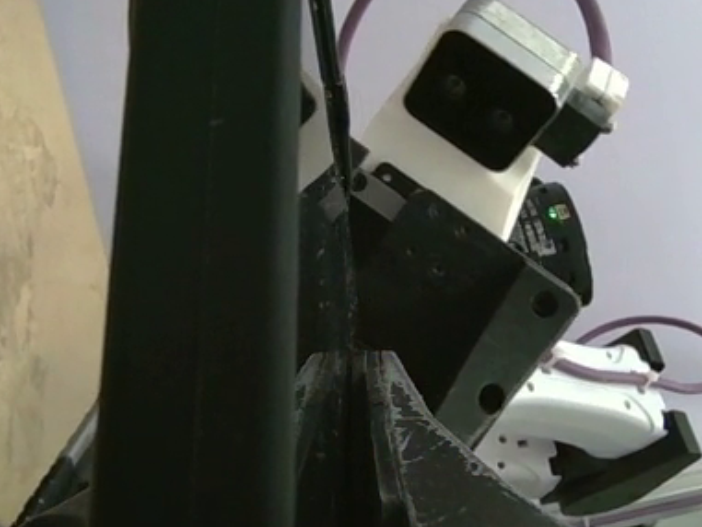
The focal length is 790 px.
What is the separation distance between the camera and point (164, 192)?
6.4cm

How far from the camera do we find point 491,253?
0.802 feet

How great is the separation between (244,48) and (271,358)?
0.088ft

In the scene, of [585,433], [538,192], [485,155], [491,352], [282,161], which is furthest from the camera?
[585,433]

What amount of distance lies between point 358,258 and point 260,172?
0.622ft

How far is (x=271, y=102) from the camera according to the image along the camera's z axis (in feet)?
0.217

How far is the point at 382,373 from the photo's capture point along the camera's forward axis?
0.418 ft

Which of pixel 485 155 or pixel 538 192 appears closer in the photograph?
pixel 485 155

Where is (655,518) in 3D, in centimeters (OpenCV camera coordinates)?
(33.4, 27.9, 86.9)

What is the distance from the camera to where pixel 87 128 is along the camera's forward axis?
0.770m

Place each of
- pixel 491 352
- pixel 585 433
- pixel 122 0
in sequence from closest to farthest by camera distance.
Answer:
pixel 491 352 < pixel 585 433 < pixel 122 0

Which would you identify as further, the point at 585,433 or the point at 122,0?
the point at 122,0

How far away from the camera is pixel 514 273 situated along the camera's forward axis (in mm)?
238

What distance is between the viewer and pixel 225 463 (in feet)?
0.188

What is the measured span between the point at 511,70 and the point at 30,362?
441mm

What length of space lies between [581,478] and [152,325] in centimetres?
52.4

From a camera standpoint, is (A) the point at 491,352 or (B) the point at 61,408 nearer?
(A) the point at 491,352

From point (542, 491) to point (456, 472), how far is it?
0.494 metres

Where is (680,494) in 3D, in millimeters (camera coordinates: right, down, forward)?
(362, 253, 867)

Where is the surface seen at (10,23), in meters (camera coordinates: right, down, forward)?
(-0.275, -0.194, 0.634)

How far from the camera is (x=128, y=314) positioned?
61 mm

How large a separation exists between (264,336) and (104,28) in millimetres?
765

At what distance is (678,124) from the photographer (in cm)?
79.0
